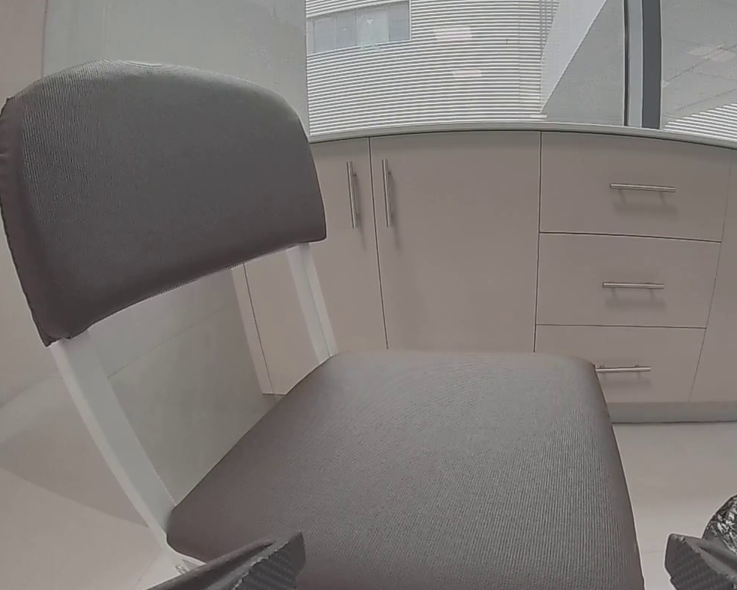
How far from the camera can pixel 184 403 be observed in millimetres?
868

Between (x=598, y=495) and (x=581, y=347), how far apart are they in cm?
70.7

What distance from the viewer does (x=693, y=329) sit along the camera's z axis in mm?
734

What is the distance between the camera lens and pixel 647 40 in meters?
0.919

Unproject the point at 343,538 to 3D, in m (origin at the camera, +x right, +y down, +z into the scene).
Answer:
(-0.025, 0.167, 0.245)

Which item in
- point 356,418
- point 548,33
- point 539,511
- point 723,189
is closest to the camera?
point 539,511

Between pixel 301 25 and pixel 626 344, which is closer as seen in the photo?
pixel 626 344

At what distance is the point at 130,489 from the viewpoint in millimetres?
293

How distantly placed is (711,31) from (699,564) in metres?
1.604

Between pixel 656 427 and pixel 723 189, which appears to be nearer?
pixel 723 189

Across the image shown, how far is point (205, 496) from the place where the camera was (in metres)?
0.322

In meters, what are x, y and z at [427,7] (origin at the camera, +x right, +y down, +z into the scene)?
(0.145, -1.001, 1.206)

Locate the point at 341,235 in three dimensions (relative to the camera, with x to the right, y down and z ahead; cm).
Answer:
(-6.5, -14.0, 94.5)

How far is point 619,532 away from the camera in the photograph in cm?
19.8

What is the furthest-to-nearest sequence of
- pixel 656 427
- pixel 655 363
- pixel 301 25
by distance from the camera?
pixel 301 25 → pixel 656 427 → pixel 655 363

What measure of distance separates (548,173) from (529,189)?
0.055 m

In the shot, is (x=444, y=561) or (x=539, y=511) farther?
(x=539, y=511)

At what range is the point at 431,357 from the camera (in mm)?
523

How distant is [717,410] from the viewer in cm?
80.4

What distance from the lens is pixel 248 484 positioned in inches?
12.61

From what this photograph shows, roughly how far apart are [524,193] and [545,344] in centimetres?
36.8

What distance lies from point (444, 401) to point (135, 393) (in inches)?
25.94

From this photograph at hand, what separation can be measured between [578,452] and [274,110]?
0.499m
